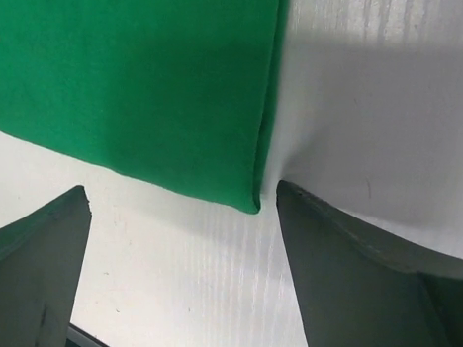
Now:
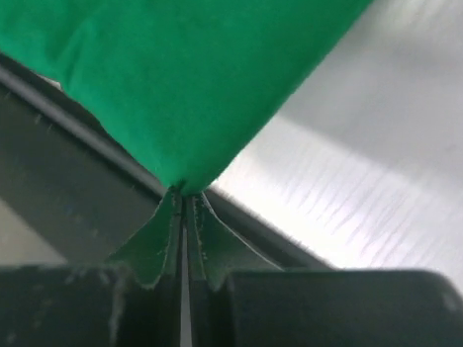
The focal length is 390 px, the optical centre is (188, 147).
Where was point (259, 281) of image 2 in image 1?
on the gripper
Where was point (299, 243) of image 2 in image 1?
out of view
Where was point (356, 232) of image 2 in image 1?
out of view
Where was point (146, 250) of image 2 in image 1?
on the gripper
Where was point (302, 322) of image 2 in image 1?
on the gripper
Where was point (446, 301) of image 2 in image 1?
on the gripper
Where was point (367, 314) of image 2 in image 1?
on the gripper
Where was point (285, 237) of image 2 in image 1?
out of view
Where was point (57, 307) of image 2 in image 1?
on the gripper
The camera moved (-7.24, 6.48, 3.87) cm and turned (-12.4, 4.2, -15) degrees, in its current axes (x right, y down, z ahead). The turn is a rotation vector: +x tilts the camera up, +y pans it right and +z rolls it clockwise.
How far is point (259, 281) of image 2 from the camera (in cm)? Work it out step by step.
Same point in image 1: it moves with the camera, so can't triangulate
Depth by eye ~ 3.4 cm
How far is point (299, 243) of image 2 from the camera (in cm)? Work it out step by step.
Same point in image 1: out of view, so can't triangulate
Depth by eye ~ 20.8 cm
